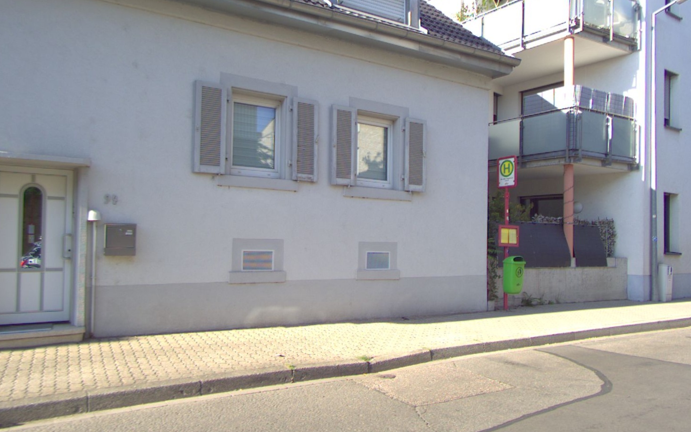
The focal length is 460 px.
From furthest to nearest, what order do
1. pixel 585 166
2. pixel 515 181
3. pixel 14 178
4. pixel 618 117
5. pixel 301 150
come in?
pixel 515 181 → pixel 585 166 → pixel 618 117 → pixel 301 150 → pixel 14 178

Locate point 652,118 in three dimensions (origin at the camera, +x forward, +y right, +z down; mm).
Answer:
(12733, 7986, -2446)

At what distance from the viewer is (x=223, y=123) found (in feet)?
22.1

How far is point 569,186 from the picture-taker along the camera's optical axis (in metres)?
13.5

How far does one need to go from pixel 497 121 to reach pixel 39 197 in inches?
420

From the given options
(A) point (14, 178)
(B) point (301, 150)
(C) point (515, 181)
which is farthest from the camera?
(C) point (515, 181)

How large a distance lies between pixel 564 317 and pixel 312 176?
472 cm

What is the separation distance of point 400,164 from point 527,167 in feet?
22.3

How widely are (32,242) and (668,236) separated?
14784 mm

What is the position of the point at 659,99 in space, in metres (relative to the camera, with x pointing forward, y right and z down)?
(13.33, 8.53, -3.05)

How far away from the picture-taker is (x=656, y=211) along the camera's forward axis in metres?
12.8

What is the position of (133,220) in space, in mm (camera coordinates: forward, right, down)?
(6078, -2852, 60)

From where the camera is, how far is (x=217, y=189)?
6672mm

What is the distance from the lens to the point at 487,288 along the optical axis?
33.2 feet

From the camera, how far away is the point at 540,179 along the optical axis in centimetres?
1405

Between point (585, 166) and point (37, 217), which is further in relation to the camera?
point (585, 166)

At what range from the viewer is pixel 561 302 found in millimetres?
9575

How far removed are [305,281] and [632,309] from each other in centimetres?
638

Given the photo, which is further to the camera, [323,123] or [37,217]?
[323,123]

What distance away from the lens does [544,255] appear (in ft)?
36.0

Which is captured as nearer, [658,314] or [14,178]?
[14,178]

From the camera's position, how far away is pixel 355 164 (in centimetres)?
809

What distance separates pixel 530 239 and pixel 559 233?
41.8 inches
